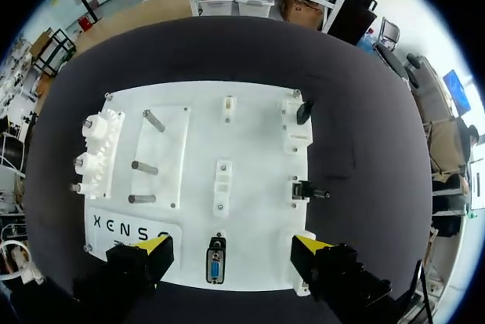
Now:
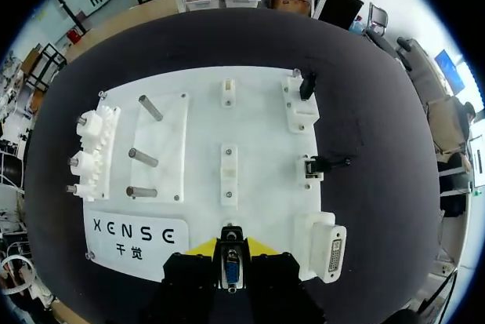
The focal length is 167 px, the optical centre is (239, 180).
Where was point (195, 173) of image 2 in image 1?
[191, 185]
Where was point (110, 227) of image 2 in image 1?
[109, 224]
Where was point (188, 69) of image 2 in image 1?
[193, 80]
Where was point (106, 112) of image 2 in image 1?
[111, 117]
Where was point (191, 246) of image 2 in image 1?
[183, 249]
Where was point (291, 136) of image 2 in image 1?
[284, 156]
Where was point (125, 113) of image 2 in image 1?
[130, 119]
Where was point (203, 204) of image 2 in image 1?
[196, 213]
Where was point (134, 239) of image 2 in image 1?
[131, 238]
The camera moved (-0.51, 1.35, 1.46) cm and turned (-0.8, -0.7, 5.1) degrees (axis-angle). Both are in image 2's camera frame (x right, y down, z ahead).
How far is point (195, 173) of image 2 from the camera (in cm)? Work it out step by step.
Same point in image 1: (191, 185)
Lens distortion: small
Corrected for the turn = (191, 185) rotated by (0.8, 0.7, -5.1) degrees = (194, 187)
Disparity in y = 187 − 173 = 14 px
Pixels from centre = 187 − 180 = 7 px
Depth = (focal length × move down − pixels from centre × move ahead) ÷ disparity = (167 × 1.35 − 7 × 1.46) ÷ 14 = (225.45 − 10.22) ÷ 14 = 215.23 ÷ 14 = 15.4 cm
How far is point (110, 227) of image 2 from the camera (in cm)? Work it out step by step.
Same point in image 1: (109, 224)
Lens distortion: too large to triangulate
Depth by eye ≈ 14.6 cm
